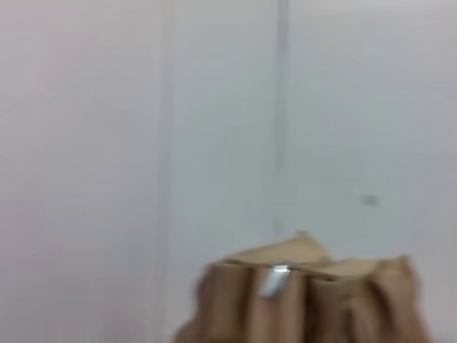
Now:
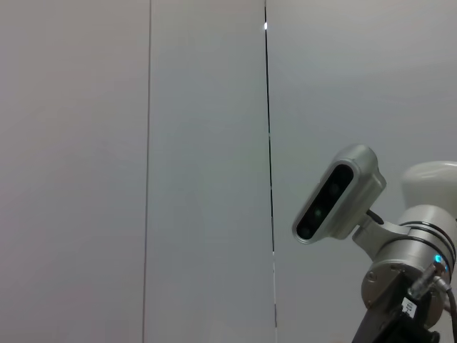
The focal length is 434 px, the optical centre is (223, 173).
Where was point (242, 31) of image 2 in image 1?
out of view
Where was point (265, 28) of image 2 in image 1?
out of view
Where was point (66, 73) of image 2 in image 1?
out of view
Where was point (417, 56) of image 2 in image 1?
out of view
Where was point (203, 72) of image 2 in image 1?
out of view
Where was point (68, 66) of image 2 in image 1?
out of view
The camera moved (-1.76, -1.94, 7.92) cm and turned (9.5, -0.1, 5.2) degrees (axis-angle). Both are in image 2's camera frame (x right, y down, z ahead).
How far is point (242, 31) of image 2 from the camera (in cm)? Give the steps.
Match in image 1: out of view, so can't triangulate
Depth ≈ 88.0 cm
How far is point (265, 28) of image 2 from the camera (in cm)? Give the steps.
Match in image 1: out of view, so can't triangulate
Depth ≈ 95.5 cm
